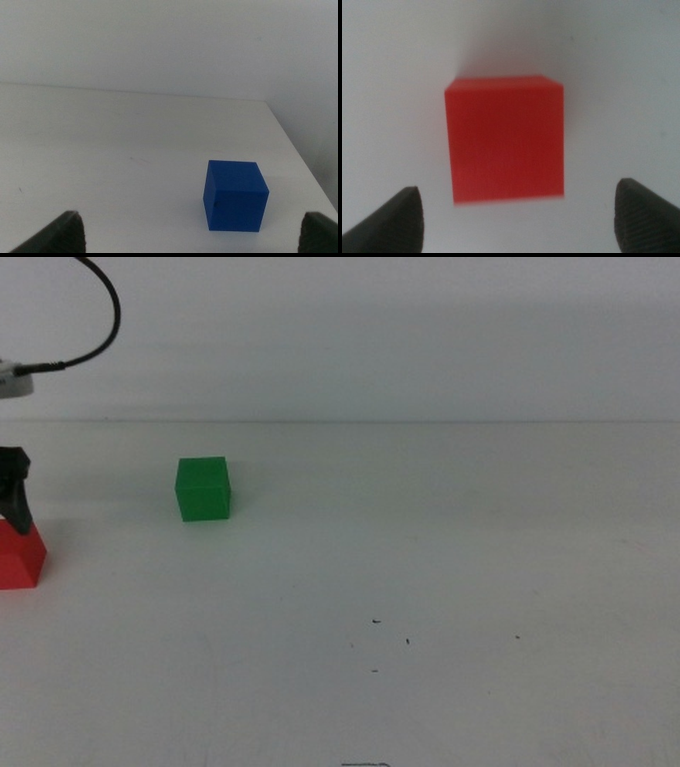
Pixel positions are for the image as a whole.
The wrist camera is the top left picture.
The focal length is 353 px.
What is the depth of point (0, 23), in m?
0.573
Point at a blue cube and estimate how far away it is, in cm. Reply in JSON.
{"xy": [235, 194], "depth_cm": 32.1}
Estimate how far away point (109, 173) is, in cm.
41.3
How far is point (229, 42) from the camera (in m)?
0.596
